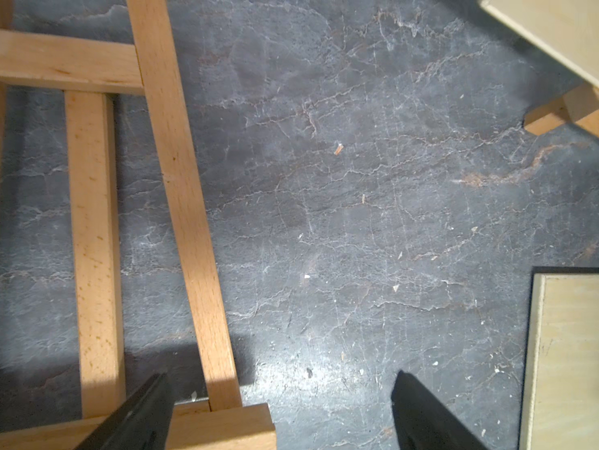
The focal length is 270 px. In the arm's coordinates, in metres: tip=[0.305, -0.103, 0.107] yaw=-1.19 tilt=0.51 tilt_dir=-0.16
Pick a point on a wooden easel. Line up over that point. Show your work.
Wooden easel: pixel (223, 433)
Going straight down, the gripper lands at: (241, 311)
Gap right in the picture ≈ -0.016 m
Gap up in the picture ≈ -0.048 m
Picture right, in the arm's axes = (cos(yaw), sin(yaw)) = (cos(-1.19), sin(-1.19)) = (0.372, -0.928)
Picture up, in the arm's axes = (-sin(yaw), cos(yaw)) = (0.928, 0.372)
Move = gap right × picture right + gap up × picture up = -0.016 × (0.372, -0.928) + (-0.048) × (0.928, 0.372) = (-0.050, -0.003) m
New position = tip + move = (0.305, -0.103) + (-0.050, -0.003) = (0.255, -0.106) m
Length of the move = √((-0.050)² + (-0.003)²) = 0.050 m
Lined up to begin with (within 0.02 m)? 0.050 ≥ 0.02, so no
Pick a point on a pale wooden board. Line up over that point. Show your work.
Pale wooden board: pixel (593, 408)
Going straight down, the gripper lands at: (241, 311)
Gap right in the picture ≈ 0.354 m
Gap up in the picture ≈ -0.121 m
Picture right, in the arm's axes = (cos(yaw), sin(yaw)) = (cos(-1.19), sin(-1.19)) = (0.372, -0.928)
Picture up, in the arm's axes = (-sin(yaw), cos(yaw)) = (0.928, 0.372)
Move = gap right × picture right + gap up × picture up = 0.354 × (0.372, -0.928) + (-0.121) × (0.928, 0.372) = (0.019, -0.374) m
New position = tip + move = (0.305, -0.103) + (0.019, -0.374) = (0.324, -0.477) m
Length of the move = √(0.019² + (-0.374)²) = 0.374 m
Lined up to begin with (within 0.02 m)? 0.374 ≥ 0.02, so no
